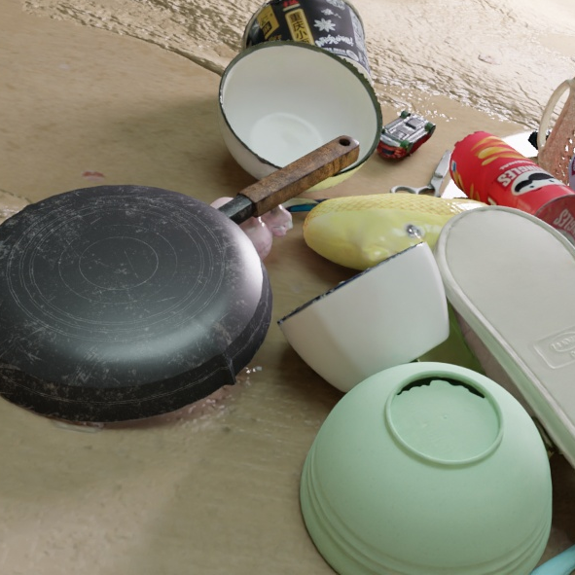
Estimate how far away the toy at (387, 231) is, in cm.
74.0
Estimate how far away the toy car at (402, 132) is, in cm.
96.7
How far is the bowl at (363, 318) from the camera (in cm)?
60.5
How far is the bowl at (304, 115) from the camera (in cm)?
83.5
